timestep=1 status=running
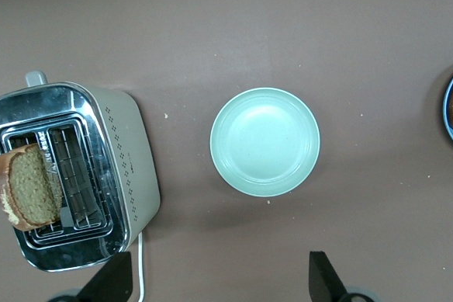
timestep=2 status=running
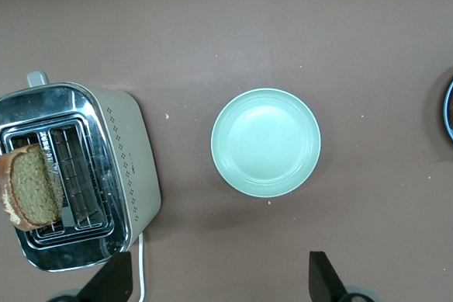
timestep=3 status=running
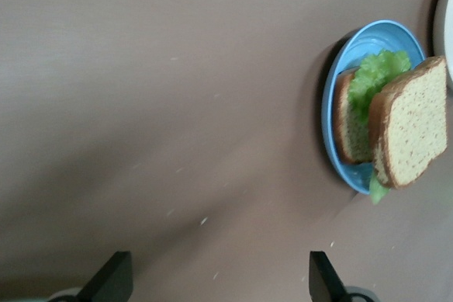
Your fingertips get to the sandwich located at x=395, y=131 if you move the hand 15.6 cm to the right, 6.3 cm up and 12.5 cm forward.
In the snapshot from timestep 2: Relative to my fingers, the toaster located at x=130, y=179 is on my left.
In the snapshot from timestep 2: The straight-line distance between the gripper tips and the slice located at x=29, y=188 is 32.2 cm.
